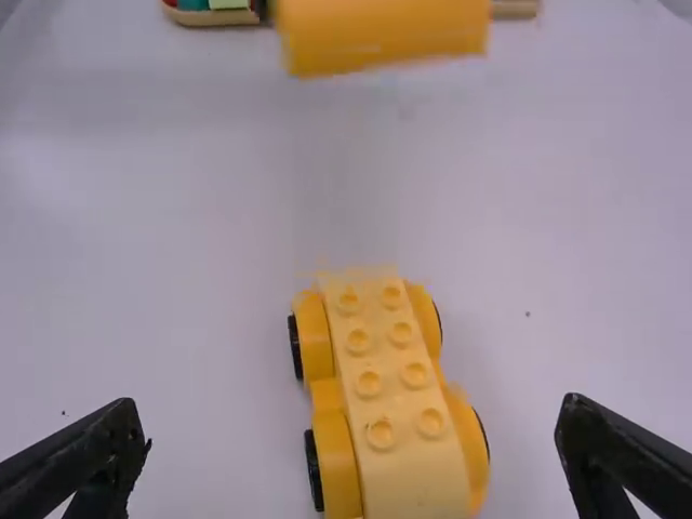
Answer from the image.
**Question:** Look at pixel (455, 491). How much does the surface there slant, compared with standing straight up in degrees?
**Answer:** 52

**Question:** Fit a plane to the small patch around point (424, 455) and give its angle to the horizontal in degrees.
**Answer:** 13

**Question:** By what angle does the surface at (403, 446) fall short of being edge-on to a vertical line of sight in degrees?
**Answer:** 82

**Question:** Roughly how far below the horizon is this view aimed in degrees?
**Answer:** 51

